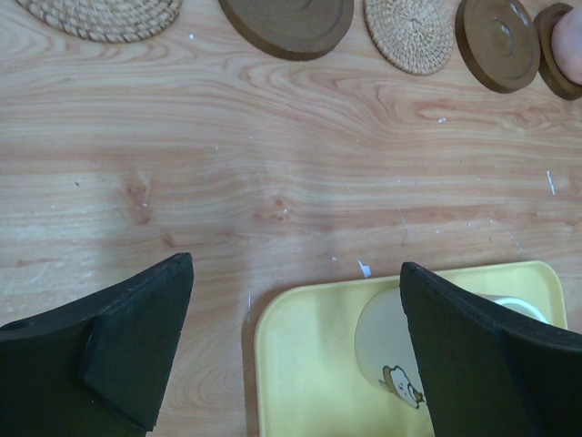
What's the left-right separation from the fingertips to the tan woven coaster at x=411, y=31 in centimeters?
10 cm to the right
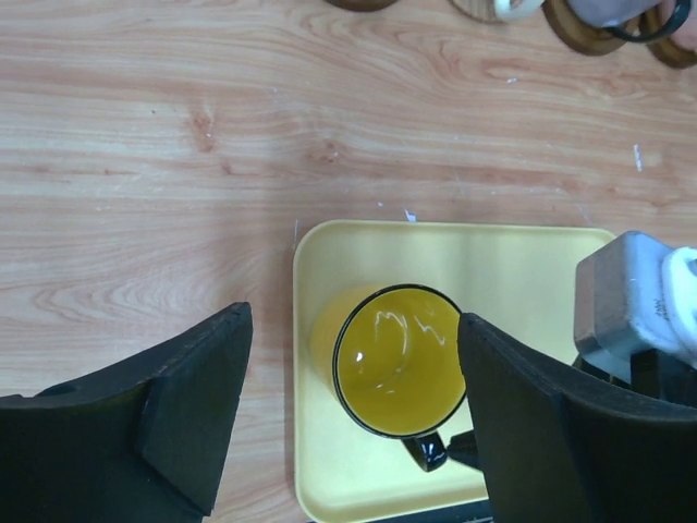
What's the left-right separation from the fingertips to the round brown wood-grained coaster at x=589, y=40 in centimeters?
21 cm to the right
